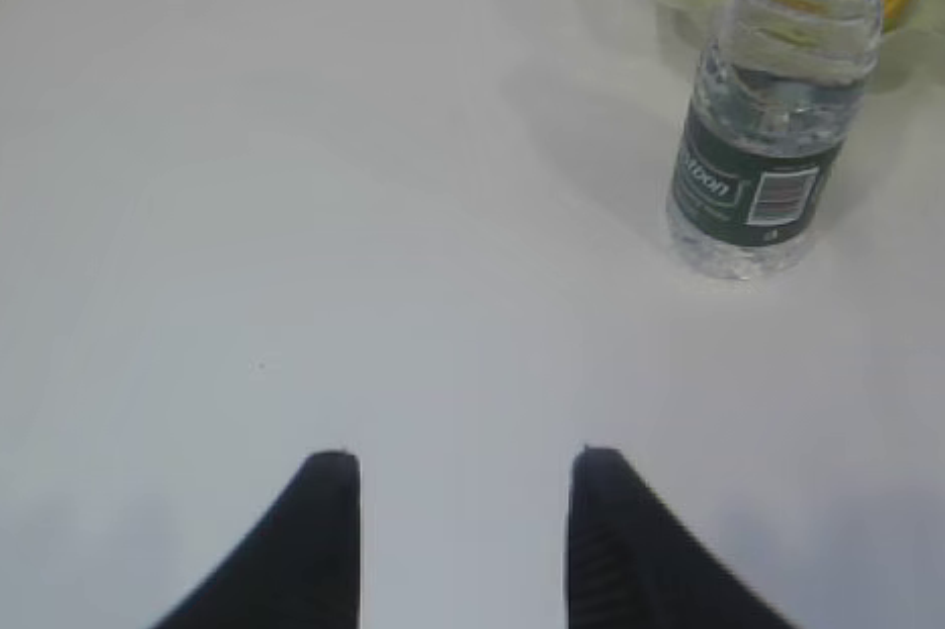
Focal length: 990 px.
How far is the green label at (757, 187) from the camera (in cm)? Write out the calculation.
Actual size ≈ 5.4 cm
Endpoints: (675, 168), (816, 202)
Size in the image = √((816 − 675)² + (202 − 168)²) = 145 px
Depth = focal length × actual size / size in the image = 990 × 5.4 / 145 = 36.9 cm
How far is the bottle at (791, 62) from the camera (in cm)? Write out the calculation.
Actual size ≈ 5.3 cm
Endpoints: (714, 34), (862, 88)
Size in the image = √((862 − 714)² + (88 − 34)²) = 158 px
Depth = focal length × actual size / size in the image = 990 × 5.3 / 158 = 33.2 cm
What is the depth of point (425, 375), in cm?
39.7
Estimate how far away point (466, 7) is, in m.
0.529
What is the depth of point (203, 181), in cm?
46.4
